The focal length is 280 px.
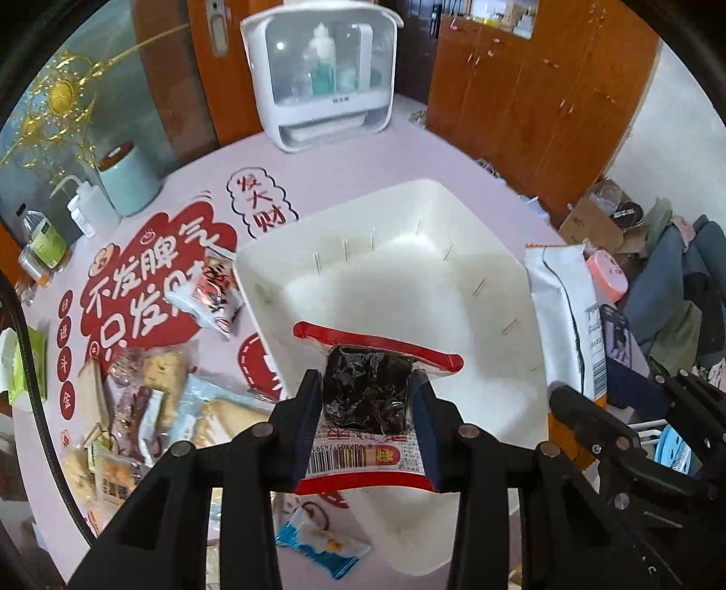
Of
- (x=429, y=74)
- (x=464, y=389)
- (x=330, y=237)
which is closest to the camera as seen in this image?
(x=464, y=389)

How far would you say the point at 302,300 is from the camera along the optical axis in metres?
0.32

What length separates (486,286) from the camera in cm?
30.0

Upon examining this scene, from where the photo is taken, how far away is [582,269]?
0.362 ft

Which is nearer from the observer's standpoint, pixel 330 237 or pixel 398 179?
pixel 330 237

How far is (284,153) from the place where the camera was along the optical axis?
47.3cm

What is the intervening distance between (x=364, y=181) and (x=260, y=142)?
277mm

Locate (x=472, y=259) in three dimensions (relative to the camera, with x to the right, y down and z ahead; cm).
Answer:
(13.0, -5.6, 30.5)

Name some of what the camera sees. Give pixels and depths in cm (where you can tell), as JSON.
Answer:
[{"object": "pink table", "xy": [191, 182], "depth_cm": 43.8}, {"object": "white bin", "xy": [399, 272], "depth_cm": 33.7}, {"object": "blue packet", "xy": [320, 549]}, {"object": "white-and-red packet", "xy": [207, 295], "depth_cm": 26.1}]

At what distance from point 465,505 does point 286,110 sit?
517mm

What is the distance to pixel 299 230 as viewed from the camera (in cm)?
26.7

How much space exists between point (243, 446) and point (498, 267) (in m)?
0.28

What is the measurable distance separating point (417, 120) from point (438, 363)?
2.50 m

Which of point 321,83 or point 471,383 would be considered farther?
point 321,83

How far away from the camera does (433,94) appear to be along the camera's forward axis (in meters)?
1.62

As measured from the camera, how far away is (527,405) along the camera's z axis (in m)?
0.26

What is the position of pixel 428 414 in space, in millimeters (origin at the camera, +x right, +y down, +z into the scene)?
(22, 35, 87)

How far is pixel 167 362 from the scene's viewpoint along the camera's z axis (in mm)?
244
